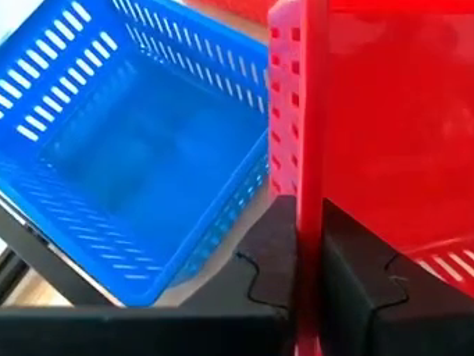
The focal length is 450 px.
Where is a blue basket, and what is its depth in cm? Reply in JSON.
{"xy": [106, 120], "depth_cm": 26.2}
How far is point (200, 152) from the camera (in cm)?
24.2
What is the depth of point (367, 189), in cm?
16.4
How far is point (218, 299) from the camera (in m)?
0.06
